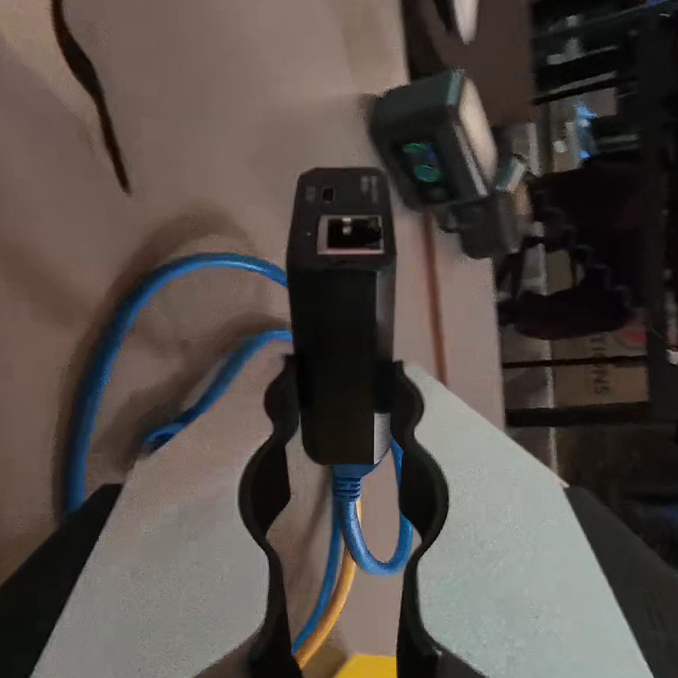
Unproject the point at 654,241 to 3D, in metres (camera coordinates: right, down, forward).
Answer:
(0.769, -0.217, 1.547)

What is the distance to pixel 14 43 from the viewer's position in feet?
0.40

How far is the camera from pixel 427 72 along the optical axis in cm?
52.2

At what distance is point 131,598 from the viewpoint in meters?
0.07

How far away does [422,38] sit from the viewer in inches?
20.83

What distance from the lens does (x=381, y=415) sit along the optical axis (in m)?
0.14

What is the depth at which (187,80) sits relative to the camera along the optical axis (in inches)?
10.96

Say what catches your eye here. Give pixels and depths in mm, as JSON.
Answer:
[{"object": "black switch", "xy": [340, 312], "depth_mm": 121}]

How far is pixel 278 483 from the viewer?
107 mm

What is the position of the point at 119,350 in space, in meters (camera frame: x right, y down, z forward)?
(-0.078, 0.007, 0.223)

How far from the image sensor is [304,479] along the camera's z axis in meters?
0.32
